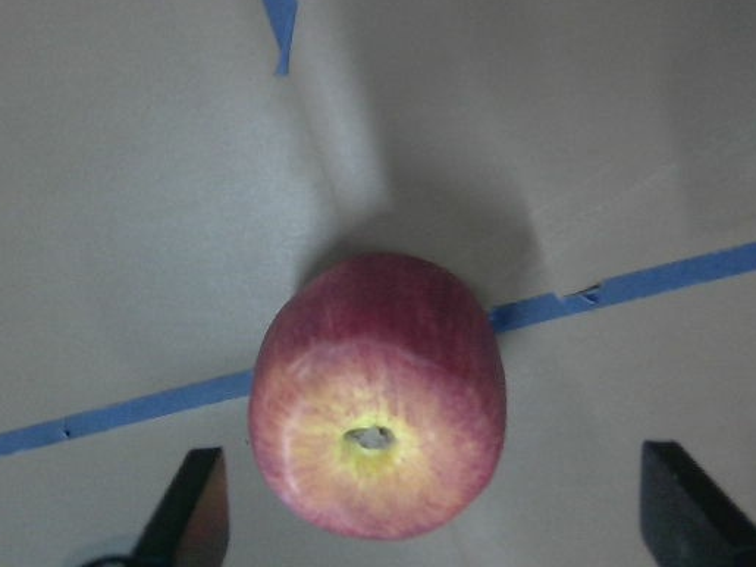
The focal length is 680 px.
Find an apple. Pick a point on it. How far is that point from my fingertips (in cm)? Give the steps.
Where the fingertips would meet: pixel (429, 460), depth ~ 16.0 cm
Apple: pixel (378, 404), depth ~ 17.6 cm
Forward = object depth - fingertip depth = 17.6 - 16.0 = 1.6 cm
Right of the fingertips ~ -1.2 cm
Down from the fingertips ~ -0.9 cm
Distance = sqrt(forward**2 + right**2 + down**2) = sqrt(1.6**2 + (-1.2)**2 + (-0.9)**2) = 2.2 cm
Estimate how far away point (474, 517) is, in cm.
25.9
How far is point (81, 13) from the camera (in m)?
0.206
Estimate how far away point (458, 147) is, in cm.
21.0
